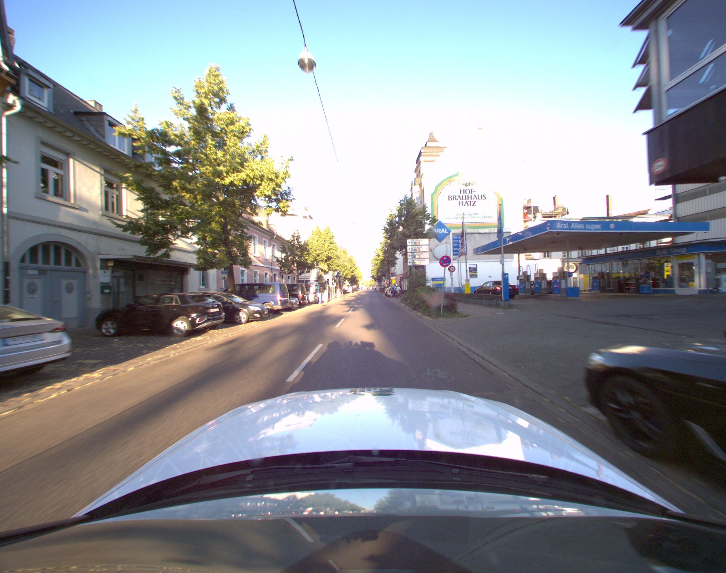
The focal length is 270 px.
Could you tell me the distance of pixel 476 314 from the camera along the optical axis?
12.5 m

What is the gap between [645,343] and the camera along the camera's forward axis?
8.29 ft

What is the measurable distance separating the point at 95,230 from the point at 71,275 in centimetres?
217

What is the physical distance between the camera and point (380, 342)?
290 inches

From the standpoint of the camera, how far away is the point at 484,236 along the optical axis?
35.4 m

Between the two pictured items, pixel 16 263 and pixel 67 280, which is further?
pixel 67 280

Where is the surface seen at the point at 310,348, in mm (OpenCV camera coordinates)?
(-1421, 1559, 6733)

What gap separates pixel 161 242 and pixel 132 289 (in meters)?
5.30

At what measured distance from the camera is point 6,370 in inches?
171

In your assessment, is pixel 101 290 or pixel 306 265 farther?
pixel 306 265

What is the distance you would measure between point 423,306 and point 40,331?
14089 mm

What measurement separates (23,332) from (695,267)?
2879 centimetres

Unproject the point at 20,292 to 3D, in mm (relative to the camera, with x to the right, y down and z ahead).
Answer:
(-12332, 252, 9648)

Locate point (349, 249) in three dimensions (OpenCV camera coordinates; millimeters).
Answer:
(-5290, -9853, 77832)

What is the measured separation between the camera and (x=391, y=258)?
157 ft

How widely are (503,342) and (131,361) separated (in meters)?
8.92

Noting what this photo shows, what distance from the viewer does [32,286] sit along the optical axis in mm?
10212

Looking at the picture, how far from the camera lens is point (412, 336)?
26.9 feet

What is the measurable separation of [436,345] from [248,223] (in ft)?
36.8

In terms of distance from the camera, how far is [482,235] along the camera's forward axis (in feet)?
116

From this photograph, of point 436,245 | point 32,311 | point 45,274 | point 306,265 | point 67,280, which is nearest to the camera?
point 32,311

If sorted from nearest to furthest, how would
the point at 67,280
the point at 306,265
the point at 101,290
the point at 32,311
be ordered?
the point at 32,311 < the point at 67,280 < the point at 101,290 < the point at 306,265
